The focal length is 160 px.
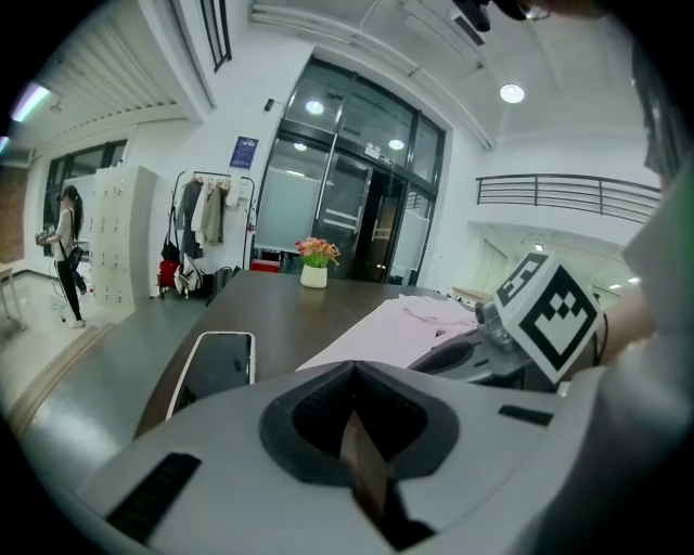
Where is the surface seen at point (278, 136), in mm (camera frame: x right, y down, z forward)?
(-1136, -2261, 1954)

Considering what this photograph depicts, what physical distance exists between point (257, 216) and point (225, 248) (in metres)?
0.709

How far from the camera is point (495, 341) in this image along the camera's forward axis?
0.115 meters

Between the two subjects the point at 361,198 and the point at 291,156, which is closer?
the point at 291,156

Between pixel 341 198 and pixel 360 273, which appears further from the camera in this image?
pixel 360 273

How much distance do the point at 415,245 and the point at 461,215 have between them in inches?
58.83

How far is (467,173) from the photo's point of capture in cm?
323.4

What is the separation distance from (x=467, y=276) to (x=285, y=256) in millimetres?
4862

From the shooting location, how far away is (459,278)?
4.083 meters

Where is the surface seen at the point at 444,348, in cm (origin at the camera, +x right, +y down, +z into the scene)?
(10.9, 8.1, 16.9)

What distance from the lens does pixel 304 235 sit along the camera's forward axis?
102.52 inches

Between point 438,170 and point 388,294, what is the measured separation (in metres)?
4.141

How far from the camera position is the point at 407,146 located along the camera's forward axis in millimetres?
2862

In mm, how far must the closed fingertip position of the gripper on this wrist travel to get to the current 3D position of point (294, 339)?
213

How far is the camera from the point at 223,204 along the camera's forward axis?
160.8 cm

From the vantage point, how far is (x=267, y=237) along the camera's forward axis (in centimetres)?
239.4

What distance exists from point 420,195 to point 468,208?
152.3cm

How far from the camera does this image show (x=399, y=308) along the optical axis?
556mm

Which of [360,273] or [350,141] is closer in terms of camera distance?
[350,141]

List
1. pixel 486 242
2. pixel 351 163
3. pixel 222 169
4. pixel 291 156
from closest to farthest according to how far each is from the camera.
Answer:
pixel 222 169 < pixel 291 156 < pixel 351 163 < pixel 486 242

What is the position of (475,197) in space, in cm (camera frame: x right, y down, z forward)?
(337.8, -223.4, 354.3)

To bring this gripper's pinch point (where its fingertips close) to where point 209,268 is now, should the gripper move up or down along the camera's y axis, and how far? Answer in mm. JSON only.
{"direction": "up", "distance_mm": 215}

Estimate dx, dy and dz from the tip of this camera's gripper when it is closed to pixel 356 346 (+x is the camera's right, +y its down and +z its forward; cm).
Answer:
(0.2, 7.1, 18.5)

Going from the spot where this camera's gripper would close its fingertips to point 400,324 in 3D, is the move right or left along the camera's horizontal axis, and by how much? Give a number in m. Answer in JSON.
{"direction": "right", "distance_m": 0.128}

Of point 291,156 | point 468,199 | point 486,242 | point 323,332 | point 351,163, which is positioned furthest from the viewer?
point 486,242

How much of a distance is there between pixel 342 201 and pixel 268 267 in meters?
1.646

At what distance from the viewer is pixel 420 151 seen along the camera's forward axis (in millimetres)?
3021
